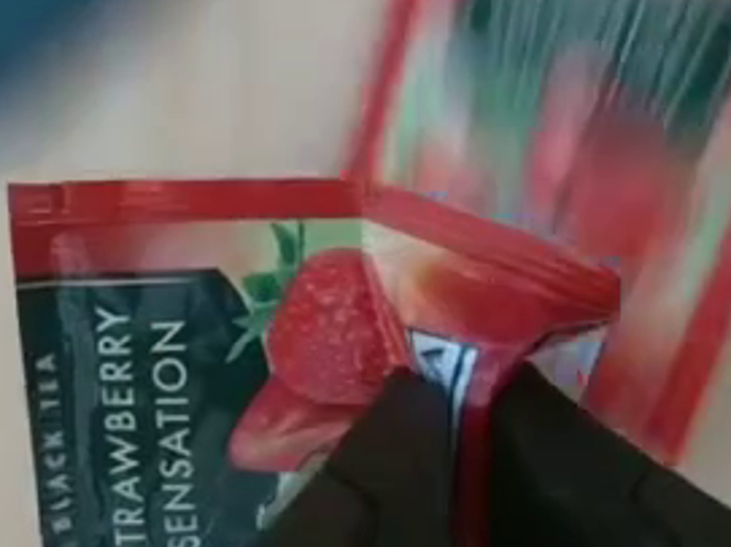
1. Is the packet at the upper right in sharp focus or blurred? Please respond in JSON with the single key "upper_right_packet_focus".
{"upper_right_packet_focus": "blurred"}
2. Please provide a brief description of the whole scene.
Black gripper fingers at the bottom of the view are pinching a crumpled part of some printed tea packaging. A packet with a strawberry picture lies at the left, and another packet in red and green is visible at the upper right. The background is a pale surface, with a dark blue area in the top left corner.
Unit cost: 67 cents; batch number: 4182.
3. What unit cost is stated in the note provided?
The stated unit cost is 67 cents.
4. From this vantage point, how far off is the red strawberry tea sachet at [198, 386] (cm)?
11.6 cm.
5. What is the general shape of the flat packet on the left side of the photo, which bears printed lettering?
The packet appears to be rectangular, with a straight sealed edge along its top.
